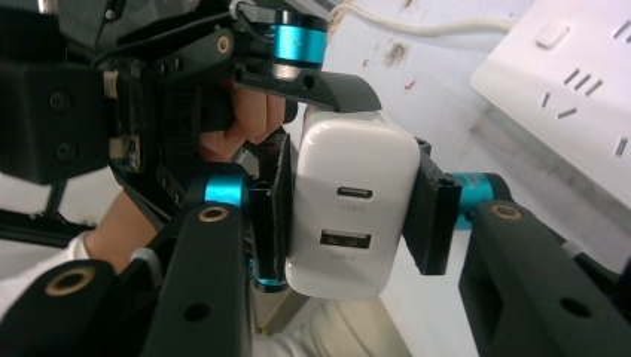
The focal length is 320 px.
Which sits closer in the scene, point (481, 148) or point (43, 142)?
point (43, 142)

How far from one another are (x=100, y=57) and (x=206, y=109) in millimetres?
50

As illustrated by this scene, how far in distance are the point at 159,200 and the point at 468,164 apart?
7.59 inches

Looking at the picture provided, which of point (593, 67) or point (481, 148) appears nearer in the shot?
point (593, 67)

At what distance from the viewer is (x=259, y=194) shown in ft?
0.28

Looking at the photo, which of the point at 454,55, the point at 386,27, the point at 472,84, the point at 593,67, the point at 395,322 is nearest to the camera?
the point at 593,67

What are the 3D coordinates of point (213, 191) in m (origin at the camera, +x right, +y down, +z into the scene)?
(-0.028, 0.003, 0.090)

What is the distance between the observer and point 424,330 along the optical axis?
0.695ft

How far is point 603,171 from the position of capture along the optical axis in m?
0.13

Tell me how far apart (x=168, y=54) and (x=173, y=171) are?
4.9cm

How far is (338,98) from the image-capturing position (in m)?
0.10

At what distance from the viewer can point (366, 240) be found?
98mm

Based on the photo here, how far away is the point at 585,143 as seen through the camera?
0.14 m

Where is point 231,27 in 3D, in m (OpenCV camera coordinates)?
(-0.030, -0.055, 0.116)

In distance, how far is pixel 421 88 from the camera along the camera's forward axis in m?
0.28

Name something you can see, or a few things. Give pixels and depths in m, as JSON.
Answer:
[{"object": "power strip", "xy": [566, 89], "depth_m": 0.155}]

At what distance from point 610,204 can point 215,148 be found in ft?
0.67

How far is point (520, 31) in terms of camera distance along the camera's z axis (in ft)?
0.60
